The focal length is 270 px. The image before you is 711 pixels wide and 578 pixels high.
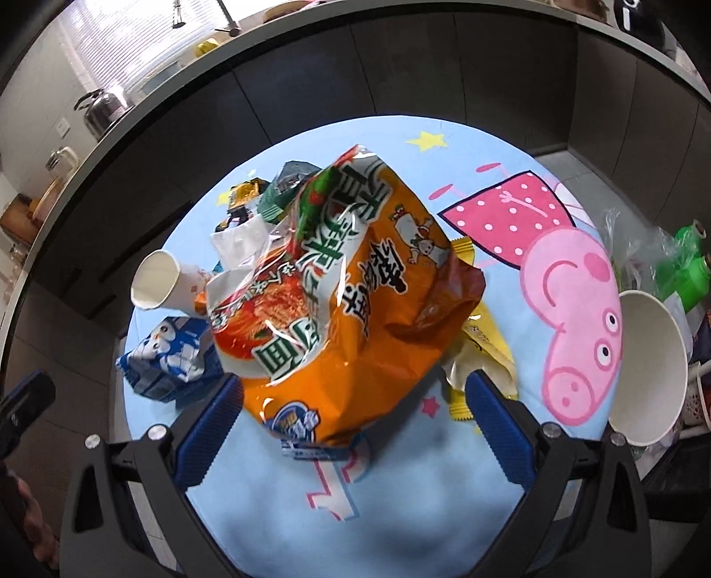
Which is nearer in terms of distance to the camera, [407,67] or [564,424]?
[564,424]

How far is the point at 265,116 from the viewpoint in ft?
2.099

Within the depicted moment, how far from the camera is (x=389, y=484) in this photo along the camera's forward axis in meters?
0.137

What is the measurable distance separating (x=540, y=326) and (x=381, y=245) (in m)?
0.130

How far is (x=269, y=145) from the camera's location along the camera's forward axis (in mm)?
723

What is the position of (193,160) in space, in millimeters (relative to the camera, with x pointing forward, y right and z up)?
(662, -506, 421)

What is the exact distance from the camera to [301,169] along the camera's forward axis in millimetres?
203

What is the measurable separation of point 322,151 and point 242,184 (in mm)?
124

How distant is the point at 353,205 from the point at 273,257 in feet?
0.210

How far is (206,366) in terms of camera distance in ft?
0.535

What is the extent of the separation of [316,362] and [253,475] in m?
0.121

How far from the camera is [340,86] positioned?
622 millimetres

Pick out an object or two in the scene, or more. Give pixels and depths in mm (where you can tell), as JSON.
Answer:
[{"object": "yellow wrapper", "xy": [485, 355], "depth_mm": 138}, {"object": "white paper bucket", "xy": [645, 369]}, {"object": "big orange noodle bag", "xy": [346, 311], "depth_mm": 103}]

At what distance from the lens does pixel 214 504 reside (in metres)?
0.148

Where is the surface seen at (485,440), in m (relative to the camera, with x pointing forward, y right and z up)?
(0.135, 0.077, -0.087)

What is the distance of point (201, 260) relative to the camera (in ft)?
0.978

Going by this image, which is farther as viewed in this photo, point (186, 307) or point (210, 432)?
point (186, 307)

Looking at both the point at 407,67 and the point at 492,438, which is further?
the point at 407,67
